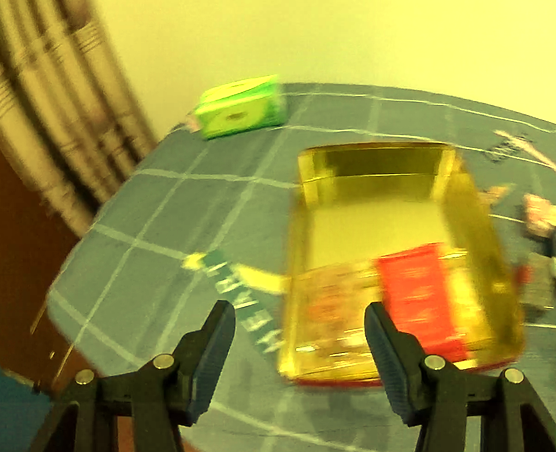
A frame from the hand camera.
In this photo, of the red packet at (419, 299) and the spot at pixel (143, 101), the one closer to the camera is the red packet at (419, 299).
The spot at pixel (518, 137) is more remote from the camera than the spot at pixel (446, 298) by 13.9 centimeters.
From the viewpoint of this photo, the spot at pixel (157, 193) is 39.5 centimeters away.
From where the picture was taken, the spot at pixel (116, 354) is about 23.9 centimeters away.
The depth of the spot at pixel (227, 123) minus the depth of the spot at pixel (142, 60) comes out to -20.7 centimeters.
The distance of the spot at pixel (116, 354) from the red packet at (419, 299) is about 29.0 centimeters.
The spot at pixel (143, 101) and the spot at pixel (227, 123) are 52.6 centimeters apart.
